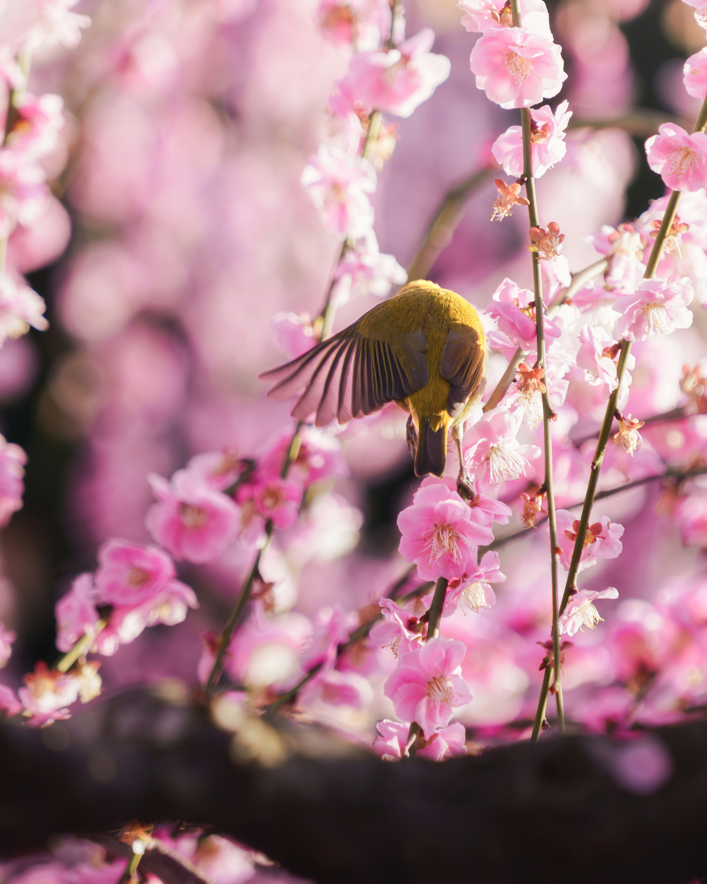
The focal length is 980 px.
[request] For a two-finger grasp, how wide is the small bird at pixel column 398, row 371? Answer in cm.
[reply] 6.1cm
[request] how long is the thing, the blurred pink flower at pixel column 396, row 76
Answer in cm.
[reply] 3.5cm
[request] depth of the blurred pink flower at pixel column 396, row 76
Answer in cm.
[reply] 30.5cm
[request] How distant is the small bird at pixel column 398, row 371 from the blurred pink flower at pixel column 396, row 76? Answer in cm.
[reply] 10.6cm
